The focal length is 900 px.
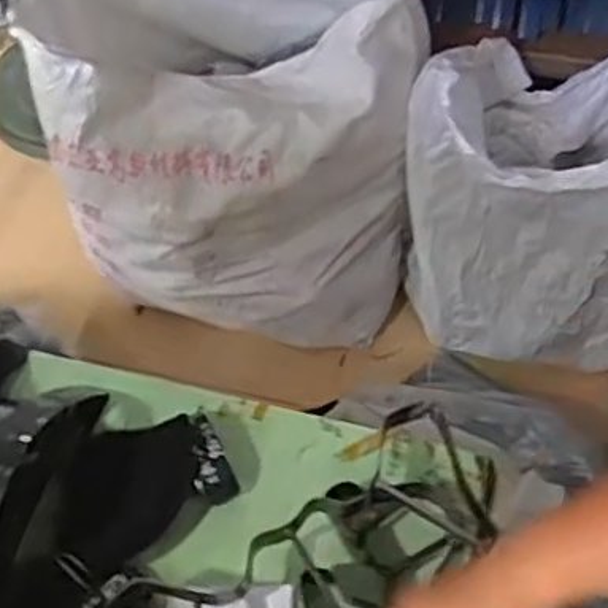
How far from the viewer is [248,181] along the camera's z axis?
4.576 feet

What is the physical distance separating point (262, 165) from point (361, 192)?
18.7cm

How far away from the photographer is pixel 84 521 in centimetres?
78.9

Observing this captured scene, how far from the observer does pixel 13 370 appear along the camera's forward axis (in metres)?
0.875

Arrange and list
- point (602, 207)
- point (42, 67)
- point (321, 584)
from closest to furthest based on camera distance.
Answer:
point (321, 584) → point (42, 67) → point (602, 207)

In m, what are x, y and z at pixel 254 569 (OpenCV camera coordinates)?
(-0.039, 0.215, 0.737)

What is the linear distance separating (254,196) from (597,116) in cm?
59.4

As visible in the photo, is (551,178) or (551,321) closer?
(551,178)

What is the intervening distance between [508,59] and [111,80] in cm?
64.8

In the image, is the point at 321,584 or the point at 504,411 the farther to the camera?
the point at 504,411

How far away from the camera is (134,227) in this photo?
144.8cm

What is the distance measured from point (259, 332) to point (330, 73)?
0.563m

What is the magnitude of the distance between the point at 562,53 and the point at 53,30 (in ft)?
2.769

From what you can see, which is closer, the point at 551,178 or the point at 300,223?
the point at 551,178

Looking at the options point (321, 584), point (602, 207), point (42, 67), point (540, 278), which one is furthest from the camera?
point (540, 278)

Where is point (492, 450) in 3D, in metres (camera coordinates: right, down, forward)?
(0.265, 0.204, 1.252)

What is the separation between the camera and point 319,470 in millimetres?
785

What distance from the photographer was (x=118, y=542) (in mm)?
797

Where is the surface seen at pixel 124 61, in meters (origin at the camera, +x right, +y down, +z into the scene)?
(-0.303, -0.412, 1.536)

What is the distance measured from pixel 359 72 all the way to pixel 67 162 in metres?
0.460

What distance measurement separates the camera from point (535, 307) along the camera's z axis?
1596 mm

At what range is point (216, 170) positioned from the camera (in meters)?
1.414

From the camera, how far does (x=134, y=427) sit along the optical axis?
82.8cm
